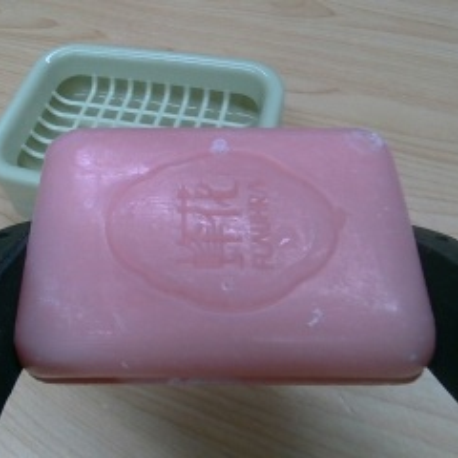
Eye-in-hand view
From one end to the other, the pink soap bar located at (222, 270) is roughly 7.1 centimetres.
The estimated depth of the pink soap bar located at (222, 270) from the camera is 7.2 centimetres.
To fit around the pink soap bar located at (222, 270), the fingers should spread 4.7 centimetres.
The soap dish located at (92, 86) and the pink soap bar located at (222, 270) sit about 16.7 centimetres from each other.
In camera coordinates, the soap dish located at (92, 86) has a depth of 21.0 centimetres.
